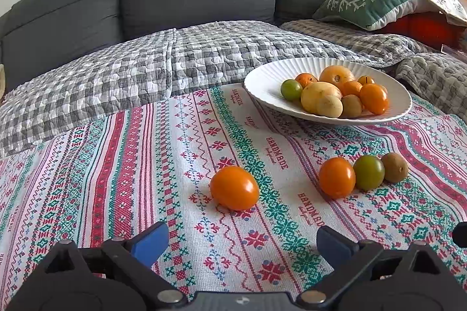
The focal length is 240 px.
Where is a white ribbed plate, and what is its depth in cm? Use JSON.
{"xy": [263, 83], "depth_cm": 30.4}
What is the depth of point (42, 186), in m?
0.222
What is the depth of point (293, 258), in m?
0.149
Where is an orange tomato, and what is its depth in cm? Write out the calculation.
Position in the image: (233, 187)
Edges: (214, 174), (256, 202)
Size in pixels = √((256 − 214)² + (202 − 174)²) = 50 px
Physical size ≈ 3.7 cm
Depth = focal length × physical size ÷ size in pixels = 240 × 3.7 ÷ 50 = 17.8 cm
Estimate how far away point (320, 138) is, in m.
0.231
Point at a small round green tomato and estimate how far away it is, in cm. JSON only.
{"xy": [369, 169], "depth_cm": 18.2}
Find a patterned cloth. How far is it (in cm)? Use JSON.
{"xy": [121, 172], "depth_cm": 22.7}
